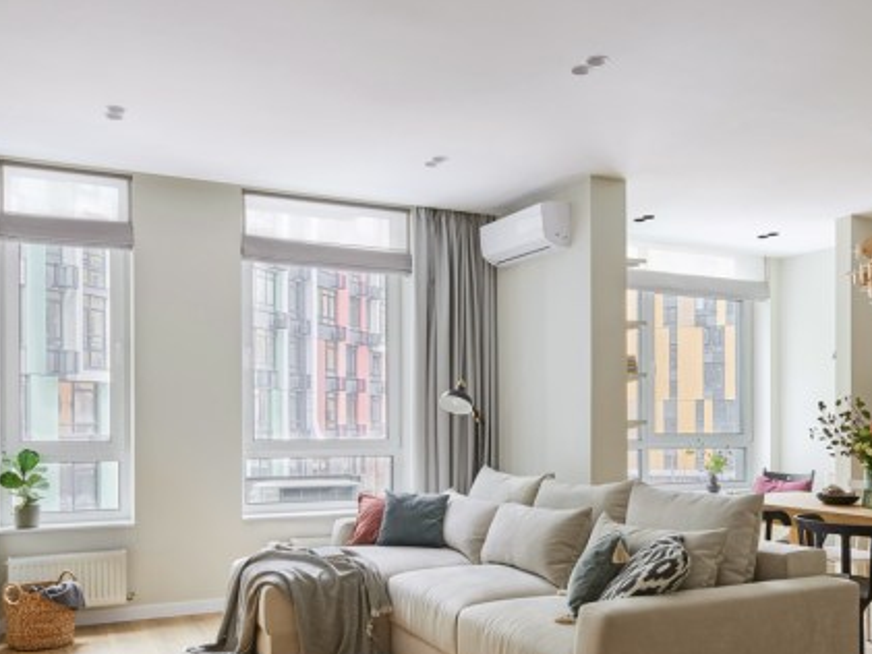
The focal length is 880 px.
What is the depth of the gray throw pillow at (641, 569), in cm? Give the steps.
Opposite edges: (600, 600), (682, 537)
Actual size ≈ 36.1 cm
Size in pixels = √((682 − 600)² + (600 − 537)²) = 103 px
Depth = focal length × actual size / size in pixels = 880 × 36.1 / 103 = 308.4 cm
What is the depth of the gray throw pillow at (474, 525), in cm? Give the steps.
Opposite edges: (490, 500), (469, 561)
Actual size ≈ 35.3 cm
Size in pixels = √((490 − 469)² + (561 − 500)²) = 65 px
Depth = focal length × actual size / size in pixels = 880 × 35.3 / 65 = 477.9 cm
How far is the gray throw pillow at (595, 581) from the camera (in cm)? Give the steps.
Opposite edges: (626, 539), (567, 615)
Actual size ≈ 36.1 cm
Size in pixels = √((626 − 567)² + (615 − 539)²) = 96 px
Depth = focal length × actual size / size in pixels = 880 × 36.1 / 96 = 330.9 cm
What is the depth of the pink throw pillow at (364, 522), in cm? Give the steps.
Opposite edges: (374, 493), (361, 545)
Actual size ≈ 31.4 cm
Size in pixels = √((374 − 361)² + (545 − 493)²) = 54 px
Depth = focal length × actual size / size in pixels = 880 × 31.4 / 54 = 511.7 cm
